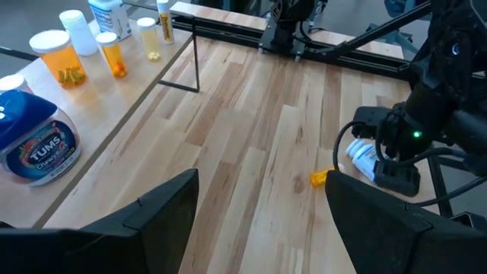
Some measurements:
How do I reposition the tool tip sideways and up or down so it's aimed at the white bottle near (114, 20) (cm)? Round it.
Left 23 cm; up 10 cm.
What's the horizontal offset of the blue-capped bottle near (39, 138) from the tool tip in this view (cm)? Round it.
Left 20 cm.
What depth does the camera see the blue-banded label near (46, 153) at (cm)? Round it.
24 cm.
Is the blue-banded label near (46, 153) left or right of the gripper, and by how much (cm)? Round it.
Left 21 cm.
